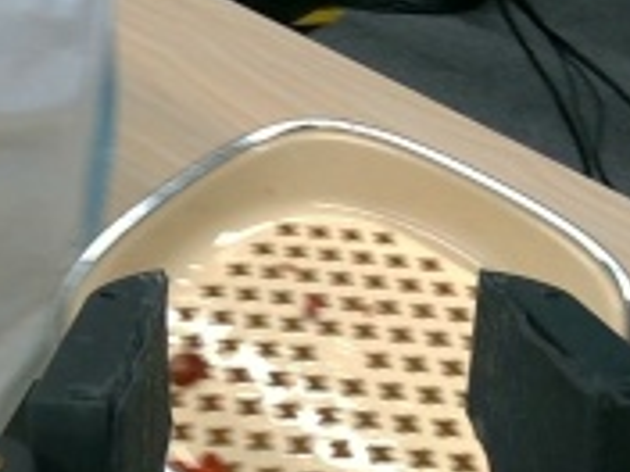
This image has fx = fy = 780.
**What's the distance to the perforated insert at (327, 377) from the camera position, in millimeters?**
About 230mm.

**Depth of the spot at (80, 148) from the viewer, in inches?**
The depth is 8.2in.

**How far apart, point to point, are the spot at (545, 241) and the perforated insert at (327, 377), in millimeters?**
I get 83mm.

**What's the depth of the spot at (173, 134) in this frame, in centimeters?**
46.6cm from the camera.

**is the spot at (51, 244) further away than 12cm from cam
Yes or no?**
yes

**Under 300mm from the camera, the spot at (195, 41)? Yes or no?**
no

